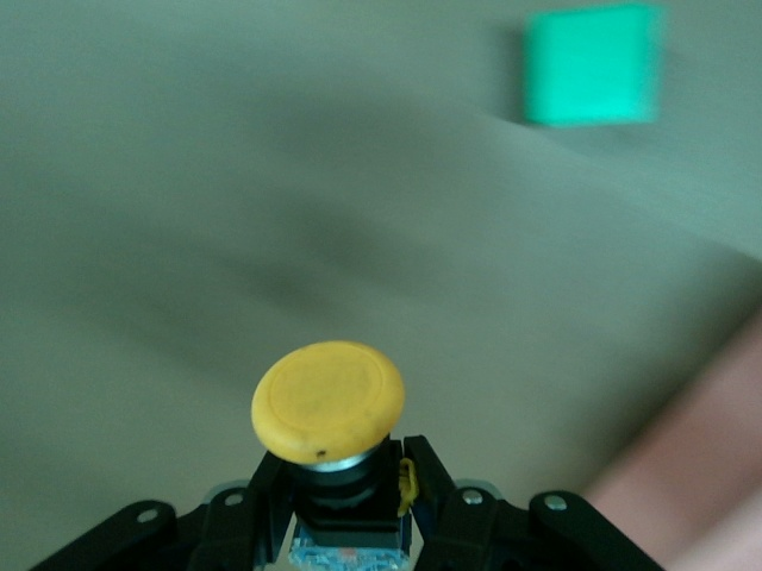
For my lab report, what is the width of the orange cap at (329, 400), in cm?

around 4.3 cm

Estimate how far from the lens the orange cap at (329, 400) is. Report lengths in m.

around 0.128 m

